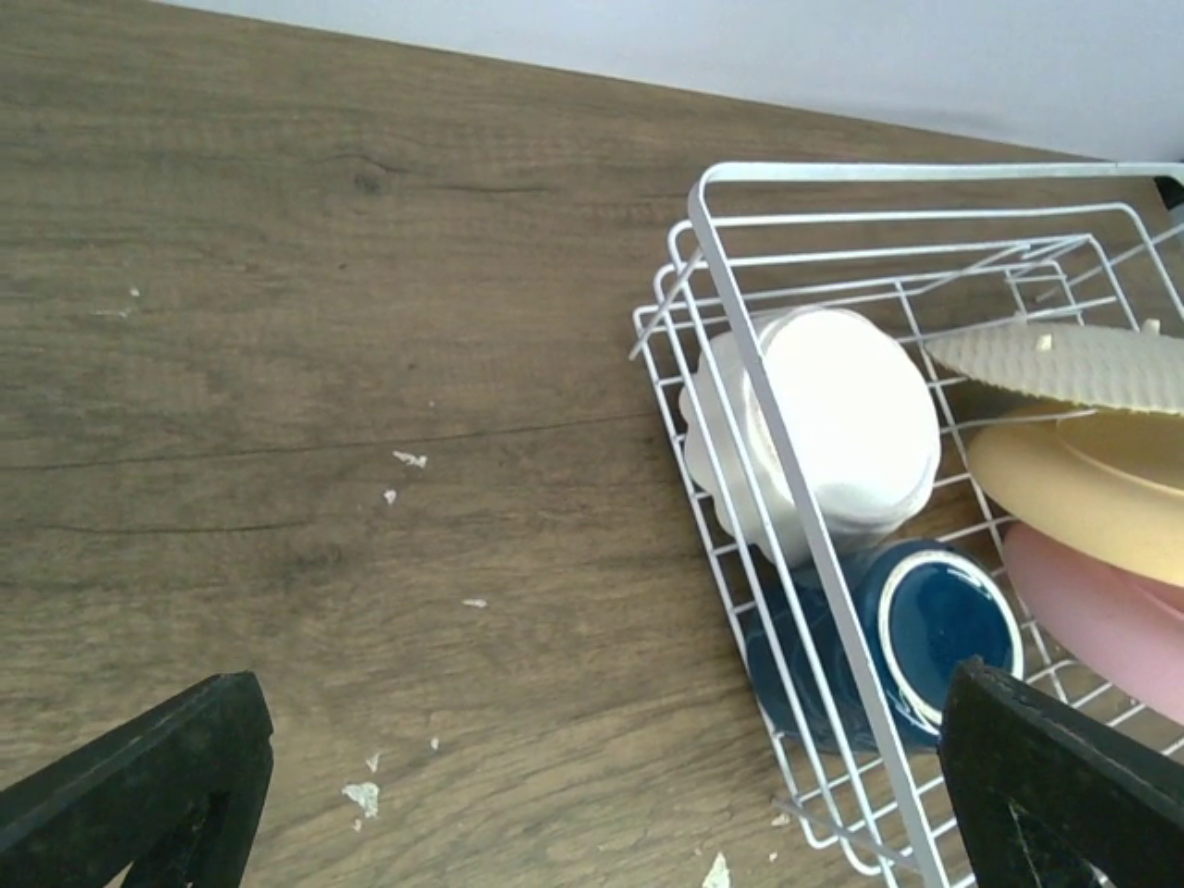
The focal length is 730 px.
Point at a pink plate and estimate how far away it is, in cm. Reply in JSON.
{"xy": [1099, 609], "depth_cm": 35.5}
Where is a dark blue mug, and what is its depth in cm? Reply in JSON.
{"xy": [931, 611], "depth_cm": 28.9}
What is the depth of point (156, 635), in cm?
27.1
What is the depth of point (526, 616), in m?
0.328
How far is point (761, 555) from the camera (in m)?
0.369
